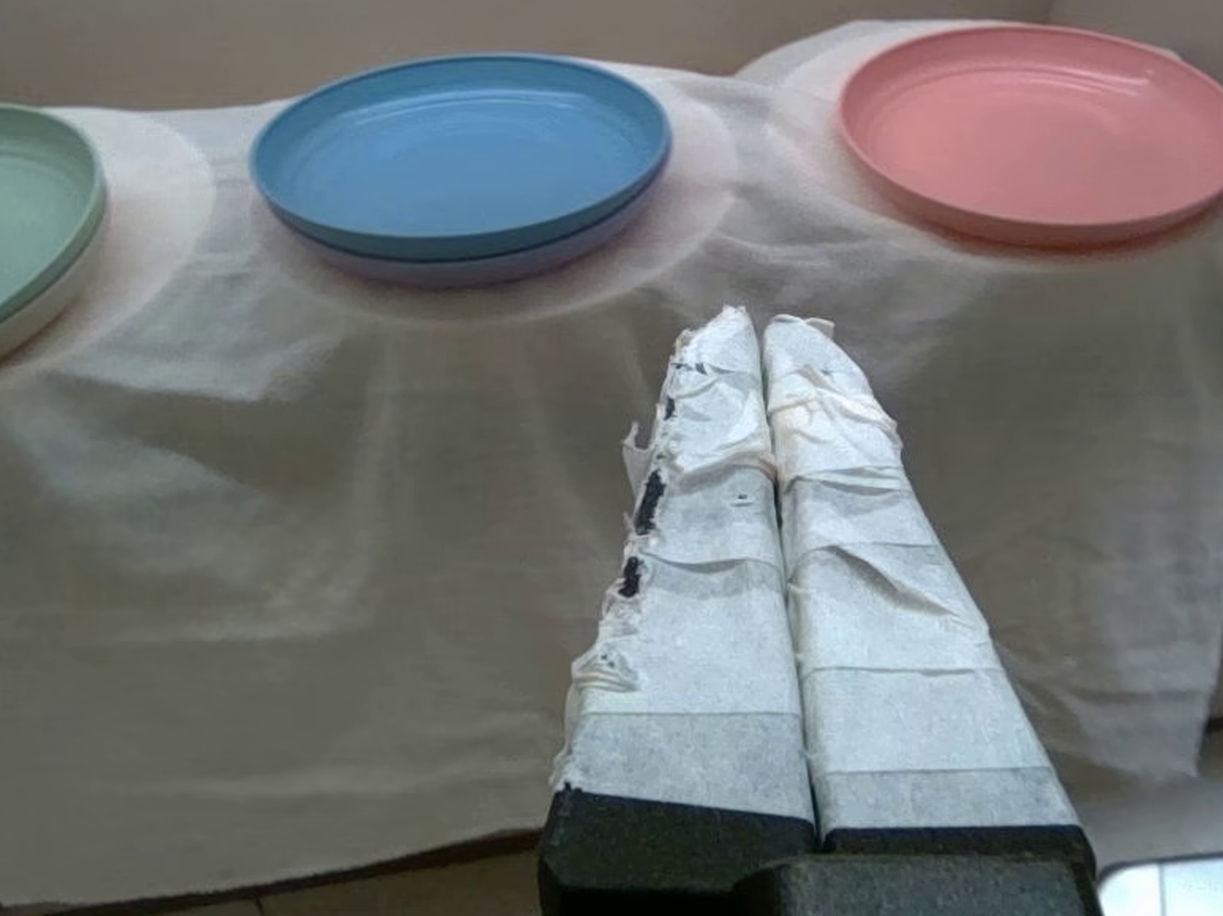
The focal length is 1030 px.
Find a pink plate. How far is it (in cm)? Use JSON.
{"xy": [1046, 138], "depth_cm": 52.4}
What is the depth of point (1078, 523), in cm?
50.8
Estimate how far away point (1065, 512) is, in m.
0.503
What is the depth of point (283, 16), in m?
0.648
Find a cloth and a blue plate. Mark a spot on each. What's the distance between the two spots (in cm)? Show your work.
Cloth: at (127, 619), depth ~ 42.1 cm
Blue plate: at (451, 158), depth ~ 50.5 cm
Offset in the image plane ~ 24.0 cm
Depth offset = 50.5 - 42.1 = 8.4 cm
Total distance = sqrt(offset in the image plane**2 + depth offset**2) = sqrt(24.0**2 + 8.4**2) = 25.4 cm
